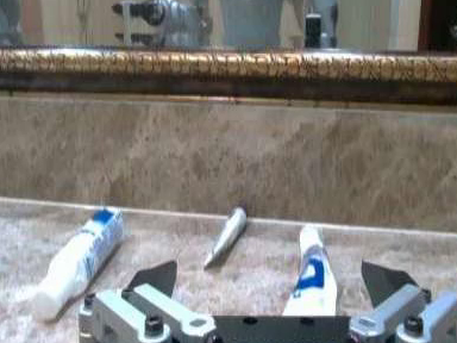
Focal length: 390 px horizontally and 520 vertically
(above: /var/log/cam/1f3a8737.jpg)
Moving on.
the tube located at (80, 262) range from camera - 40.8 centimeters
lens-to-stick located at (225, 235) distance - 47.3 centimeters
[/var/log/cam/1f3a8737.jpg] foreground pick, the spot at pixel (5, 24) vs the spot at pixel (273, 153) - The spot at pixel (273, 153)
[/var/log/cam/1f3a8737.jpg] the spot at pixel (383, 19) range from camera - 243.1 centimeters
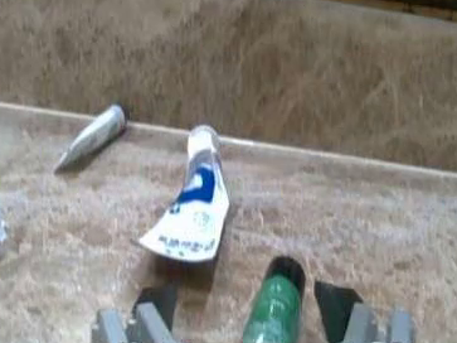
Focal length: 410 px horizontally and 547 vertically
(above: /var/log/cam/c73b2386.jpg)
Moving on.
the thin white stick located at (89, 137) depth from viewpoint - 36.1 centimeters
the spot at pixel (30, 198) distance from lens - 30.9 centimeters
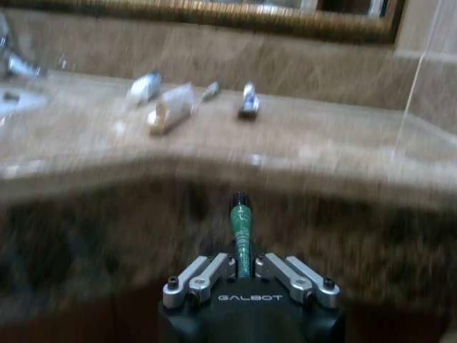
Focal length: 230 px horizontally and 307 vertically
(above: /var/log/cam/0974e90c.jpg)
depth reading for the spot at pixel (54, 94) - 52.7 centimeters
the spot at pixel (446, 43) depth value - 56.2 centimeters
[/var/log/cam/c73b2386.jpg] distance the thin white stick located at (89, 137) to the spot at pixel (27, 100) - 13.7 centimeters
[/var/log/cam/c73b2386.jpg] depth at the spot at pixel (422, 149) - 45.2 centimeters
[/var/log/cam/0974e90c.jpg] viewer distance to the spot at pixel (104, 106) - 48.3 centimeters
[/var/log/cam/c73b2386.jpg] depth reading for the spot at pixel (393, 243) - 32.3 centimeters
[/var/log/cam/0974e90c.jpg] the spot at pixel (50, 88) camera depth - 57.3 centimeters
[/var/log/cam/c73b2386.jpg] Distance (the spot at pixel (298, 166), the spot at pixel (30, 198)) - 24.9 centimeters
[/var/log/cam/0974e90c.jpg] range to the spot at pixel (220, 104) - 57.0 centimeters
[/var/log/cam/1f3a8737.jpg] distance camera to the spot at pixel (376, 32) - 246.9 centimeters
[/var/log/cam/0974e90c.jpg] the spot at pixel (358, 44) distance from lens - 62.6 centimeters
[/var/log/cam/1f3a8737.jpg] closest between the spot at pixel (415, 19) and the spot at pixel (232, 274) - The spot at pixel (232, 274)
